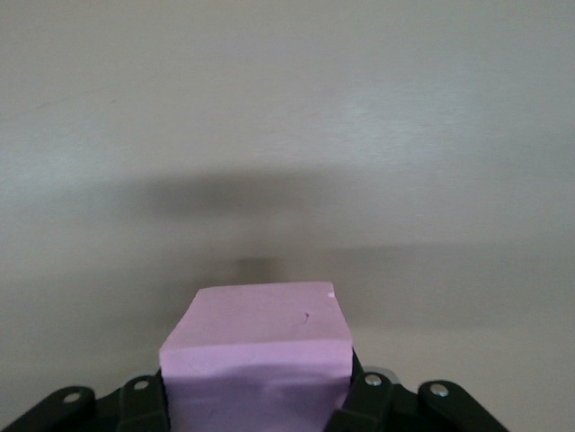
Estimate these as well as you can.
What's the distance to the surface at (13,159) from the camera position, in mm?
249 mm
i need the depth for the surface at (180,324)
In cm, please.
14.1 cm
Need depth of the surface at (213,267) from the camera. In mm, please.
256 mm
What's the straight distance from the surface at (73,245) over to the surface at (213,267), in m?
0.107 m
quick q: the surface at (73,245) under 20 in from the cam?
Yes
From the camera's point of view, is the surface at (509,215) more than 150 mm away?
Yes
